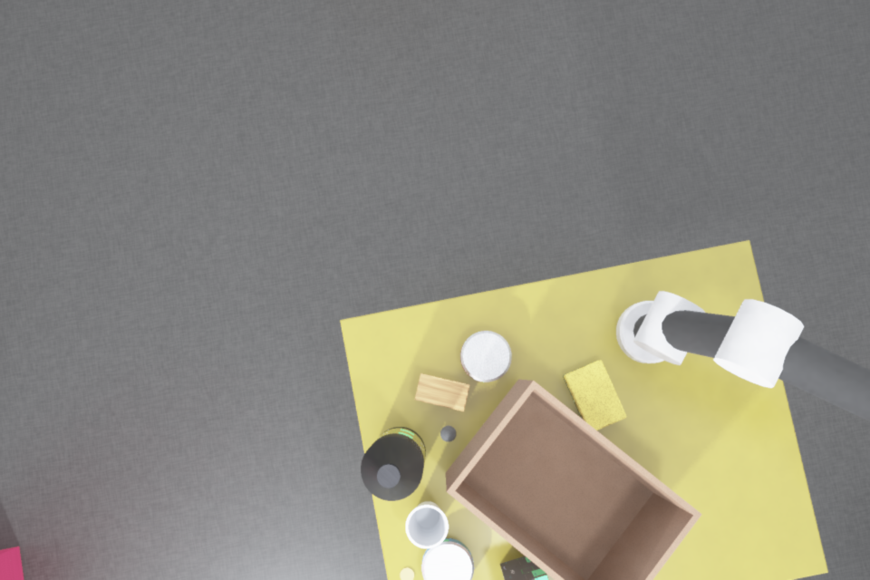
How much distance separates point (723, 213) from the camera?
2.173 metres

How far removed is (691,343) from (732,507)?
388 millimetres

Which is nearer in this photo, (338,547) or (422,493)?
(422,493)

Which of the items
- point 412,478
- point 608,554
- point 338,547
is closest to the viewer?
point 412,478

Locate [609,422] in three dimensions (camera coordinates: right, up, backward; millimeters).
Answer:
(289, -220, -1354)

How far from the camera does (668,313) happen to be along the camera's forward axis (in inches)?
48.11

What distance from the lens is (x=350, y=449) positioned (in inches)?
83.29

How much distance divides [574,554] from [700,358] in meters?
0.391

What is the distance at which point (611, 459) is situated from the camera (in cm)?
137.0

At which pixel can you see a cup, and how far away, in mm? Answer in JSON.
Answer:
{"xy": [427, 526], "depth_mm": 1360}

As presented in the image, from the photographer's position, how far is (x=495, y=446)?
4.507 feet

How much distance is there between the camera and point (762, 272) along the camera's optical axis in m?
2.157

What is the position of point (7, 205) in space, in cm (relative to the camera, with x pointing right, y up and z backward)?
(-114.3, 22.7, -218.5)

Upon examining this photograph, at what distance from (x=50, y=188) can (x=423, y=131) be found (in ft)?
3.320

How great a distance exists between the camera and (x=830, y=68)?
2.211 metres

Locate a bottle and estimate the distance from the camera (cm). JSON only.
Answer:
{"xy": [394, 464], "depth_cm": 108.5}

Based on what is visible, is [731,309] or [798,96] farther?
[798,96]

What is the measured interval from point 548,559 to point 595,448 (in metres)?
0.224

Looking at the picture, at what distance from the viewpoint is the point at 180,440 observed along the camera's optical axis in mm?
2120
